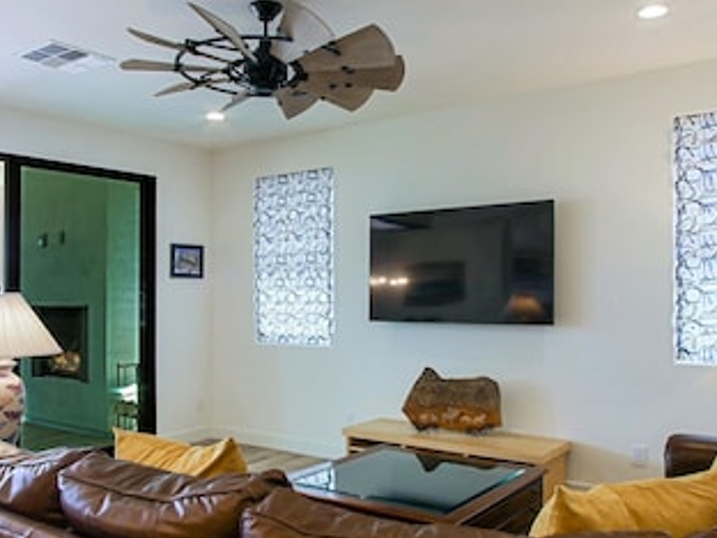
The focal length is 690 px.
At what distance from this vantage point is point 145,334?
559cm

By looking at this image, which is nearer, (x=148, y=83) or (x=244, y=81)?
(x=244, y=81)

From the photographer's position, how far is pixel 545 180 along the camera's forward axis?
4397 mm

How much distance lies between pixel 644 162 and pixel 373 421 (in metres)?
2.42

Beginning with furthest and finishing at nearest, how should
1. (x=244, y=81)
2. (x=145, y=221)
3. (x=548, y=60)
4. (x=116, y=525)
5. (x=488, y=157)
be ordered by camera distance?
1. (x=145, y=221)
2. (x=488, y=157)
3. (x=548, y=60)
4. (x=244, y=81)
5. (x=116, y=525)

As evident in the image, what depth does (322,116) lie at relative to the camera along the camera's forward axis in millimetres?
5046

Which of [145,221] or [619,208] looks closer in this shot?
[619,208]

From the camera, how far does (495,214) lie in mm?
4493

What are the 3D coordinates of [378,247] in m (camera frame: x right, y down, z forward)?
(0.14, -0.15, 5.04)

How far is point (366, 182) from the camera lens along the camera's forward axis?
5.22 metres

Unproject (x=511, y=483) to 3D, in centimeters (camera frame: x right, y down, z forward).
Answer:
(65, 92, 294)

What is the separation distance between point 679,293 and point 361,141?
2.49 meters

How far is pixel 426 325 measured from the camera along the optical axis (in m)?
4.88

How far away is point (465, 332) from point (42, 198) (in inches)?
141

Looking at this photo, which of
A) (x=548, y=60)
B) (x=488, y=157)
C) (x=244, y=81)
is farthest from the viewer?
(x=488, y=157)

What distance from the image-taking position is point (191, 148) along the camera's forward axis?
5.96 m

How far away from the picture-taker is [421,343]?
16.1 ft

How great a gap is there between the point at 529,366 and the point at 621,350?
59 centimetres

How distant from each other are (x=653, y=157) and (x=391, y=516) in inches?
105

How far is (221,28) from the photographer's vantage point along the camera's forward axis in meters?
2.46

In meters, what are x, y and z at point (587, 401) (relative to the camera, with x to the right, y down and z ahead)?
(1.39, 0.80, 4.18)

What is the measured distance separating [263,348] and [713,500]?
4615 mm

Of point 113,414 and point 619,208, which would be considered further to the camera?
point 113,414
